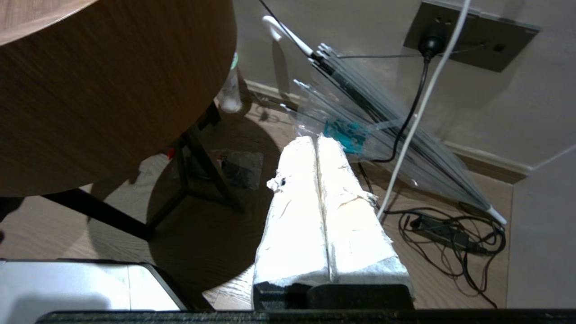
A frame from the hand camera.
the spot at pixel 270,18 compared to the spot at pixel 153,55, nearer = spot at pixel 153,55
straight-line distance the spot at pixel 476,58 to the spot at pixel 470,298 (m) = 0.514
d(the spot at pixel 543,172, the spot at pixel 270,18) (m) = 0.690
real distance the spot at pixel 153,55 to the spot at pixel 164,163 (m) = 0.601
